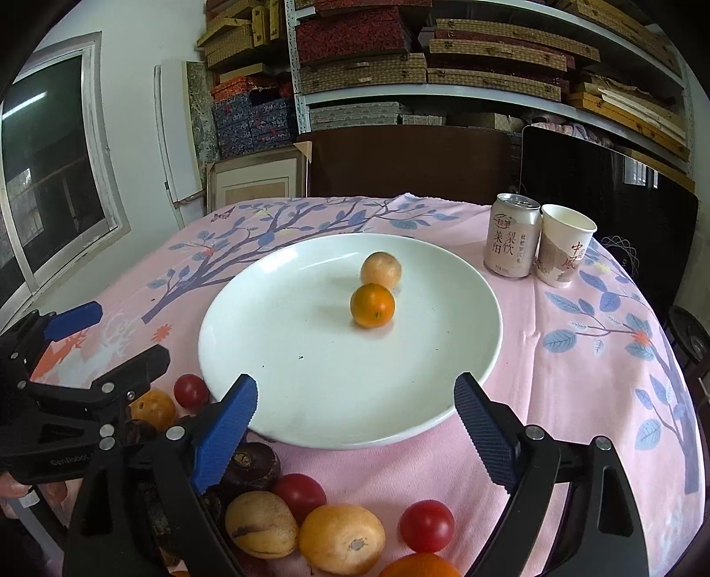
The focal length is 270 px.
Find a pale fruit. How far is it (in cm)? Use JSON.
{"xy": [380, 267], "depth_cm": 25.8}
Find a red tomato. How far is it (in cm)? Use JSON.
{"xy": [427, 521], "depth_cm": 9.9}
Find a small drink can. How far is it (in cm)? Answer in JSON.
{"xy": [514, 225], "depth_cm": 25.2}
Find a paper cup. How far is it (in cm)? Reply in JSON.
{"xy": [568, 231], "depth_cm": 21.6}
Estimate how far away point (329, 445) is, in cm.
12.7
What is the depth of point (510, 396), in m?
0.173
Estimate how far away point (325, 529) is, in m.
0.092
